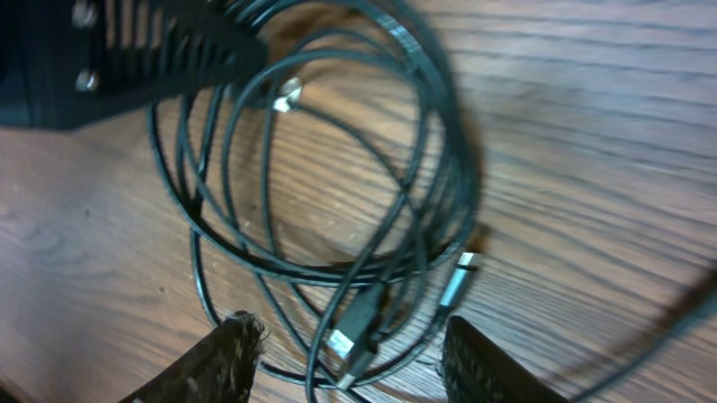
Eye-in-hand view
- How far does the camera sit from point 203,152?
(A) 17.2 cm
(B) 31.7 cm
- A
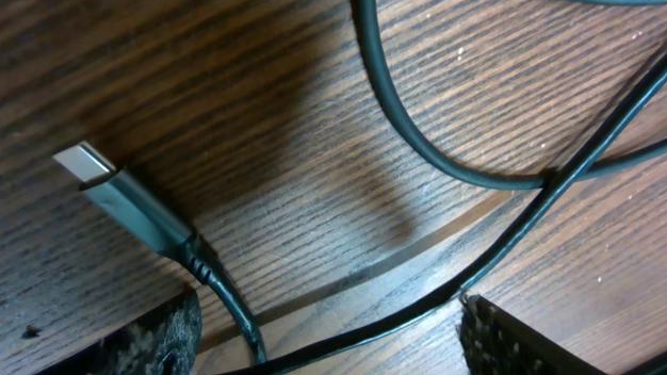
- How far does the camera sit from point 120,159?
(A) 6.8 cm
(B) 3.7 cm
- A
